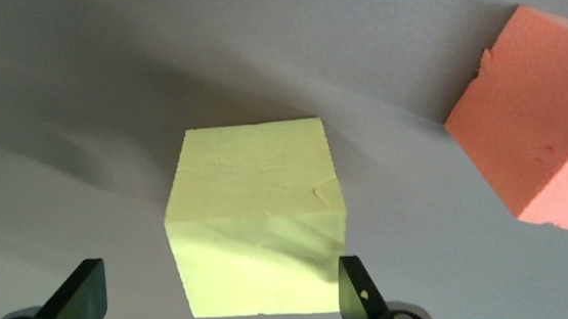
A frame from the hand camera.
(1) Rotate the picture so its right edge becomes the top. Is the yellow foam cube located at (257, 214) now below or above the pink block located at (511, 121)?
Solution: below
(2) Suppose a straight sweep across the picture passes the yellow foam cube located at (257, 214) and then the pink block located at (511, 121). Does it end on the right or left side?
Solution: right
